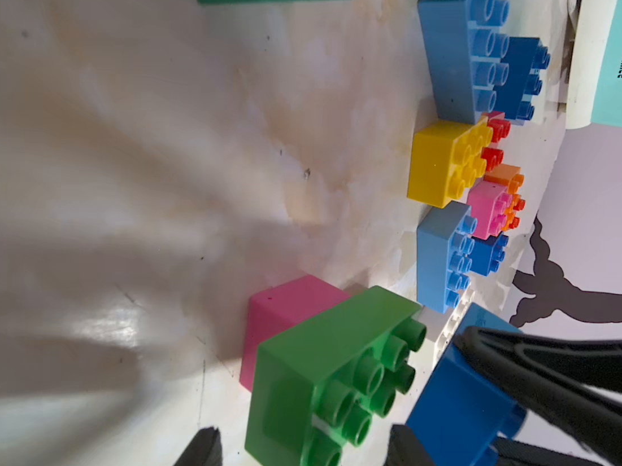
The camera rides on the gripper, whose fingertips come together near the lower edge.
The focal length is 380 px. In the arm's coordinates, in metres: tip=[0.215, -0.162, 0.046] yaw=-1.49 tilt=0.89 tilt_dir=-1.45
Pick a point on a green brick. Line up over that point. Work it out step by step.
Green brick: at (317, 381)
Where the gripper would land: (299, 450)
Offset right in the picture ≈ 0.003 m
Offset up in the picture ≈ 0.022 m
Picture right, in the arm's axes = (cos(yaw), sin(yaw)) = (cos(-1.49), sin(-1.49)) = (0.081, -0.997)
Picture up, in the arm's axes = (-sin(yaw), cos(yaw)) = (0.997, 0.081)
Move = offset right · picture right + offset up · picture up = 0.003 · (0.081, -0.997) + 0.022 · (0.997, 0.081) = (0.022, -0.001) m
Goal = tip + move = (0.215, -0.162) + (0.022, -0.001) = (0.237, -0.163) m
Distance to move = √(0.022² + (-0.001)²) = 0.022 m
Lined up before the move (within 0.02 m)? 0.022 ≥ 0.02, so no
